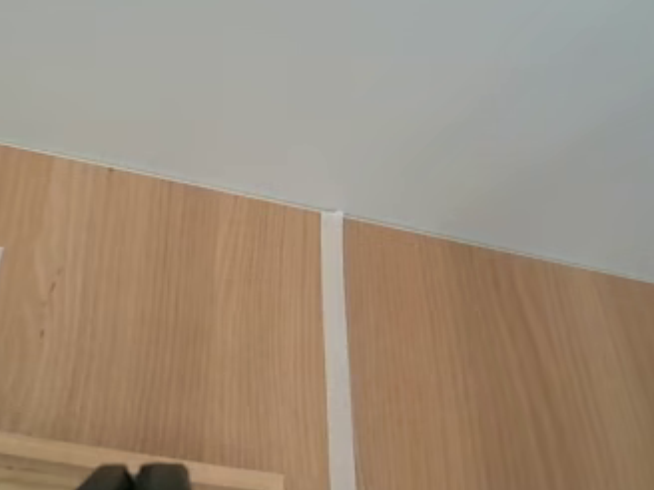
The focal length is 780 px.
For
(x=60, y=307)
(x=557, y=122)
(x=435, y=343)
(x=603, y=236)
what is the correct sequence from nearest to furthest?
1. (x=60, y=307)
2. (x=557, y=122)
3. (x=435, y=343)
4. (x=603, y=236)

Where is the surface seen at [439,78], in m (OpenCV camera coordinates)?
(0.046, -0.070, 0.339)

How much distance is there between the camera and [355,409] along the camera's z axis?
1.150 ft

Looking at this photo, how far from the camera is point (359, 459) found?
338 mm

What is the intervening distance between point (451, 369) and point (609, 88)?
14.4 centimetres

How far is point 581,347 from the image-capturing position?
42.4 cm

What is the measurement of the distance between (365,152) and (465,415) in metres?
0.133

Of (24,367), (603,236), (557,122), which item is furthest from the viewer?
(603,236)

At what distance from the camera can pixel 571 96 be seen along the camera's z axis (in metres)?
0.351

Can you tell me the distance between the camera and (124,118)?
351 mm

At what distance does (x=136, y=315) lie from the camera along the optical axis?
335 millimetres

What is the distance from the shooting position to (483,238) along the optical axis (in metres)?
0.434

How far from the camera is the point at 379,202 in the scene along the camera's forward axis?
1.335ft

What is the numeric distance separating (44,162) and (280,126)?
115 millimetres

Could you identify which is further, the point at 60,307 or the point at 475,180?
the point at 475,180

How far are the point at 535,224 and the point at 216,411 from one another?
20.3cm

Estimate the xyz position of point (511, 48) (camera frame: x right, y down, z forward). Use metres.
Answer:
(0.073, -0.079, 0.327)

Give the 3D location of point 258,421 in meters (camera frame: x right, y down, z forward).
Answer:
(-0.030, 0.076, 0.329)

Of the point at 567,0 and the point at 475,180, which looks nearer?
the point at 567,0

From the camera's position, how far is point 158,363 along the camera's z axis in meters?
0.326

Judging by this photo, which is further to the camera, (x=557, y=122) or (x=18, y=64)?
(x=557, y=122)

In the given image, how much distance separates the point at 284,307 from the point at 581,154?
0.515 ft

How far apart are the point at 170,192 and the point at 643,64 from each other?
216 millimetres
